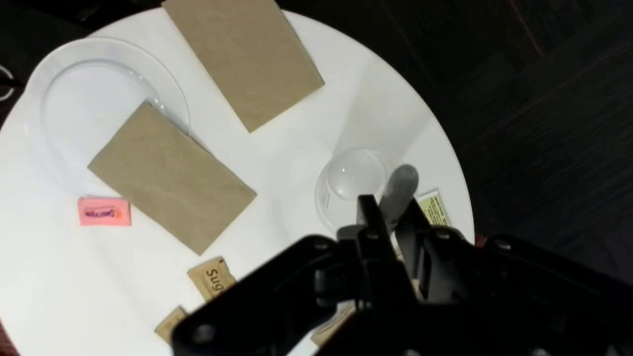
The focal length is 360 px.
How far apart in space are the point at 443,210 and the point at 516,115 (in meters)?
0.909

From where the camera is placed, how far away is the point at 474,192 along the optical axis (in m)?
1.218

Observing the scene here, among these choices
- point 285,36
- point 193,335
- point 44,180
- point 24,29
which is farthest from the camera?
point 24,29

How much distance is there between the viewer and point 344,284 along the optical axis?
0.404 ft

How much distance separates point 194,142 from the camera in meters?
0.409

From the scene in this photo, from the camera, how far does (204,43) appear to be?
1.283 ft

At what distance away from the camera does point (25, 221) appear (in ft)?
1.403

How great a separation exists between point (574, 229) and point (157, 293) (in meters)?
1.342

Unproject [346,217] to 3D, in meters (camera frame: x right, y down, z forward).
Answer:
(0.033, 0.047, 0.437)

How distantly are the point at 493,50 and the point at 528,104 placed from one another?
0.687 ft

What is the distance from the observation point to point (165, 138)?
0.405 metres

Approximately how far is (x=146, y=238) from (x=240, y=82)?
0.217 m

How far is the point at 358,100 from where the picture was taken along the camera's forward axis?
411 mm

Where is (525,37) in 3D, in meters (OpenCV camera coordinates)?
(0.635, -0.438, 1.120)

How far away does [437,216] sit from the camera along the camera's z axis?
1.442 ft

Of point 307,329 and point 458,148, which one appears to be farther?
point 458,148

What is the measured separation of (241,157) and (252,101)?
0.216ft

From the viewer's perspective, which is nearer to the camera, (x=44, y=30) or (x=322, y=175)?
(x=322, y=175)

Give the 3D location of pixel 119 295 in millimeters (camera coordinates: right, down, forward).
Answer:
(-247, 144, 448)

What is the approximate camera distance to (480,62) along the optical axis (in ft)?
3.714

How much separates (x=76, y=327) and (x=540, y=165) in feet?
4.267

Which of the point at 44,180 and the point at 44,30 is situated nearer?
the point at 44,180

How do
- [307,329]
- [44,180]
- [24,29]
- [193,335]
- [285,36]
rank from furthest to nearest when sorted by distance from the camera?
1. [24,29]
2. [44,180]
3. [285,36]
4. [307,329]
5. [193,335]
